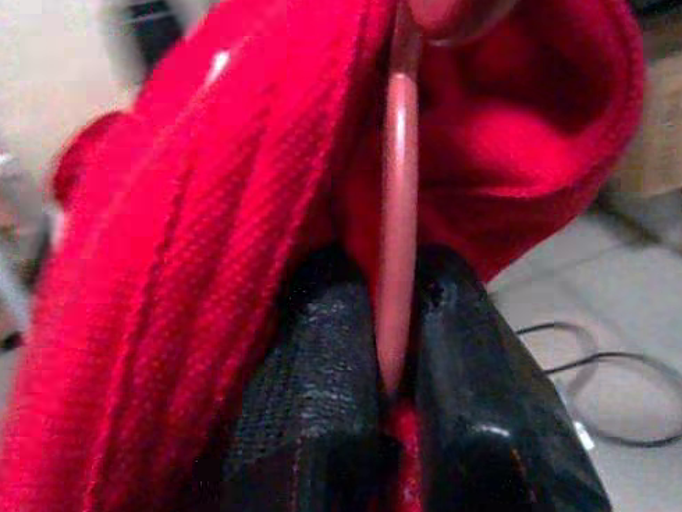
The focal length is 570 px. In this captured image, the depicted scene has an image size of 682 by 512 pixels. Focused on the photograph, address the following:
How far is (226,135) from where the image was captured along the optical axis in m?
0.062

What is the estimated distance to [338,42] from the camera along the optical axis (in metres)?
0.068

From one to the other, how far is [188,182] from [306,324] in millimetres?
21

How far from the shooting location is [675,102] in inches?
32.97

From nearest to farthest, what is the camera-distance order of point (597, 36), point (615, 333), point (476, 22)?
point (476, 22) → point (597, 36) → point (615, 333)

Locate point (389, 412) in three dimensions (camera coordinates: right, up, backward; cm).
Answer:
(0.6, -1.9, -7.1)

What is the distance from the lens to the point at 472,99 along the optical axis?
8.6 cm

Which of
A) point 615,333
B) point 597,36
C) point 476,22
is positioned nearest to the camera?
point 476,22

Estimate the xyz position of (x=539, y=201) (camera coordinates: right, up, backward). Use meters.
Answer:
(0.032, 0.009, -0.090)

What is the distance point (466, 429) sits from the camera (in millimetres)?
57

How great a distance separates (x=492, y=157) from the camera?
0.089 m

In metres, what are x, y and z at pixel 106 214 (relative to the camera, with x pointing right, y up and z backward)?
(-0.026, 0.004, -0.061)

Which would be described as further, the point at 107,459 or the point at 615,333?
the point at 615,333

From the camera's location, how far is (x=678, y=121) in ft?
2.783

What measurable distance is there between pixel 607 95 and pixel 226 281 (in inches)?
2.47

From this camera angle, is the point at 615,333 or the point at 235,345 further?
the point at 615,333

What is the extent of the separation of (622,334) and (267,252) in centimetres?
99.6

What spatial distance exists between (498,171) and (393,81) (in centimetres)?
2.5

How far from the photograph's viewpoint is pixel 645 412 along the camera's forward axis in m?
0.856

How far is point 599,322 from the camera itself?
3.134 feet

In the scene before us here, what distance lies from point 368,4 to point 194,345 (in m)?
0.046
